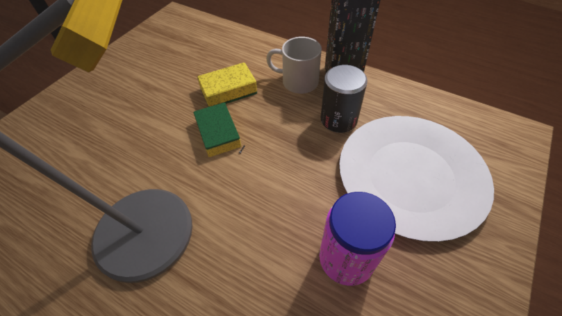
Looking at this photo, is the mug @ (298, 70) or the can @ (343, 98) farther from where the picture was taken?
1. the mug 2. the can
1
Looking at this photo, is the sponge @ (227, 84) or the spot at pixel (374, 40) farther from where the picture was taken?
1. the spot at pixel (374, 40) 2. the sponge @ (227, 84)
1
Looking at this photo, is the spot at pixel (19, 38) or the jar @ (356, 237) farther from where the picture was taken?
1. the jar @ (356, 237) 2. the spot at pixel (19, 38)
1
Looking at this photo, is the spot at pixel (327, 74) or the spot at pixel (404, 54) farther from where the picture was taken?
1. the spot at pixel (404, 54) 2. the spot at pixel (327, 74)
1
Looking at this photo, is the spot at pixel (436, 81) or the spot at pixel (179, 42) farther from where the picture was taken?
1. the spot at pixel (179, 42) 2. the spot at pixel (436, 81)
2
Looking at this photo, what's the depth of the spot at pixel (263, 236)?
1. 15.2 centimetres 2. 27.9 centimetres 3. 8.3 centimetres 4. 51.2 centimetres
4
